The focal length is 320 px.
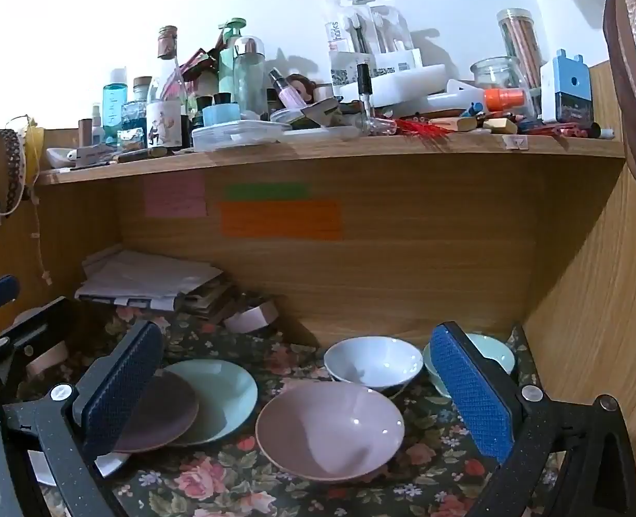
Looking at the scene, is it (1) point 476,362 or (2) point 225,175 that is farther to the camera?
(2) point 225,175

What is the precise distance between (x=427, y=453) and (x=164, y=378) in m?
0.385

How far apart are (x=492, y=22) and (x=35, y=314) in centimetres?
59.7

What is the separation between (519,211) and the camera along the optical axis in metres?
0.408

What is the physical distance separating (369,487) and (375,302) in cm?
29.4

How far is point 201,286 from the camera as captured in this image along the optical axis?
50.0 centimetres

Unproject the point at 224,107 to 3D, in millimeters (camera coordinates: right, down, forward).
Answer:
(-80, -129, 245)

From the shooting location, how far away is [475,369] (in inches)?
3.20

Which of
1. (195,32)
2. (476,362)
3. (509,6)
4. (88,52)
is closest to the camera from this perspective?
(476,362)

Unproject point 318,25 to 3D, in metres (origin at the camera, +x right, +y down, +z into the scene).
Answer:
(0.007, -0.357, 0.399)

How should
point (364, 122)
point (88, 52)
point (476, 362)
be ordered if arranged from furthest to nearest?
point (88, 52) > point (364, 122) > point (476, 362)

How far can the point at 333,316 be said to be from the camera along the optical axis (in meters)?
0.532

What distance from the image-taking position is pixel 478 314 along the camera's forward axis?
1.552ft

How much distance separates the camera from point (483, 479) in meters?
0.254

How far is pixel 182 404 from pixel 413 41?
2.010 ft

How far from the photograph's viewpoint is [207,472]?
0.285 meters

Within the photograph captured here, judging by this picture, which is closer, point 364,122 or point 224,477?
point 364,122

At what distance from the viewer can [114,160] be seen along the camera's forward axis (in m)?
0.306

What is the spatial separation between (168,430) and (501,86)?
56.5 cm

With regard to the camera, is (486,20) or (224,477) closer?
(224,477)

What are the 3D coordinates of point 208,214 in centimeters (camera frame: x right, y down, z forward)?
(-18.9, -7.4, 52.8)

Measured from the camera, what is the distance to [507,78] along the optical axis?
0.262 meters

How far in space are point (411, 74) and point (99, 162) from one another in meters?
0.403
